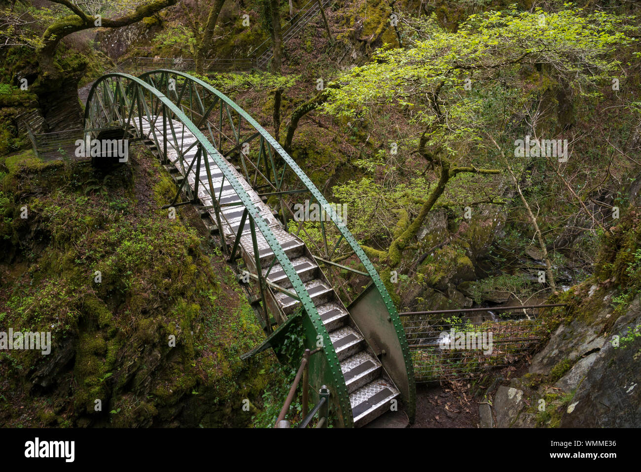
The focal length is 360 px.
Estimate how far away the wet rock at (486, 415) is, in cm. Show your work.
Endpoints: (484, 403), (486, 428)
Physical size ≈ 37.7 cm
Apparent size = √((486 − 484)² + (428 − 403)²) = 25 px
Depth = focal length × physical size / apparent size = 360 × 37.7 / 25 = 542.9 cm
